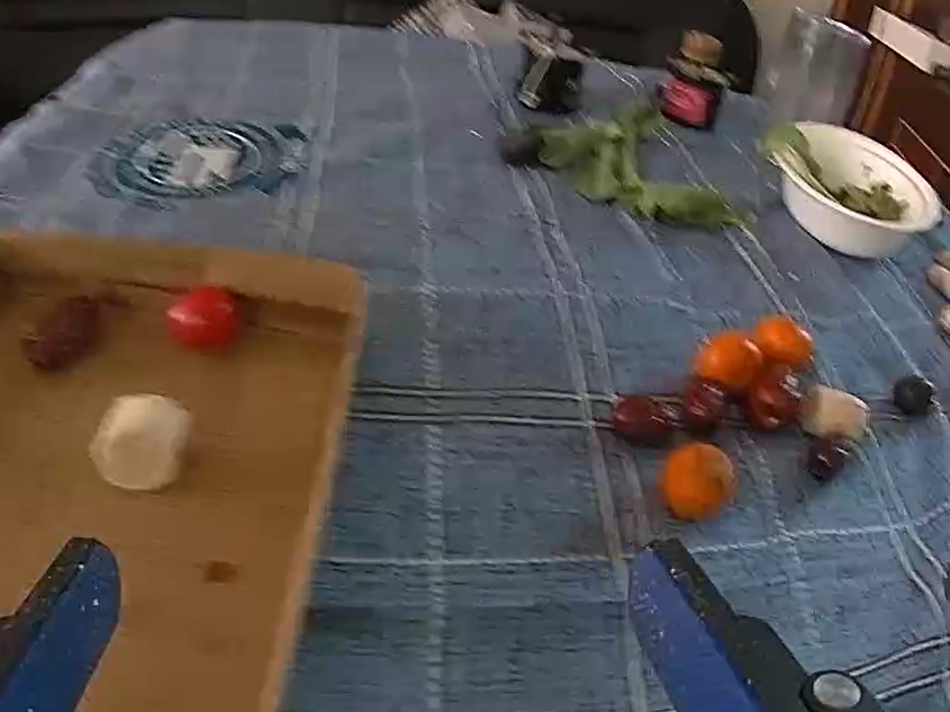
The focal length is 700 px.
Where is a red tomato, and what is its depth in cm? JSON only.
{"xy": [203, 317], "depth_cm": 30.1}
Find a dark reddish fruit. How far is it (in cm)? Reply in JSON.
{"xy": [63, 335], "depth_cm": 29.1}
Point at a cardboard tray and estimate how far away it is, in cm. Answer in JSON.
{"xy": [189, 685], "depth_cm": 19.4}
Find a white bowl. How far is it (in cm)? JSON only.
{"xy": [857, 188], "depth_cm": 44.8}
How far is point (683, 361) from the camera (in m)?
0.337
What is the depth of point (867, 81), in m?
1.049
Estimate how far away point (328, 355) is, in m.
0.316
